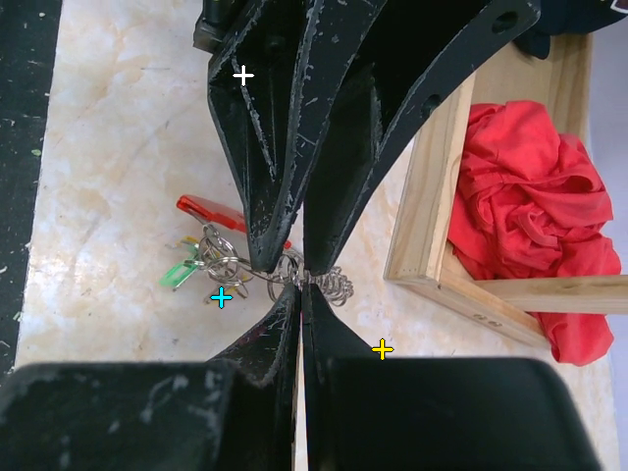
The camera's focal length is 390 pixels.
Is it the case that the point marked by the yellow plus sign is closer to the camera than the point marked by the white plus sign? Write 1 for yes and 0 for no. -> 0
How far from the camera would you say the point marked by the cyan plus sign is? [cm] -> 27.5
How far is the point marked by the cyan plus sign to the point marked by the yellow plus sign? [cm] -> 15.6
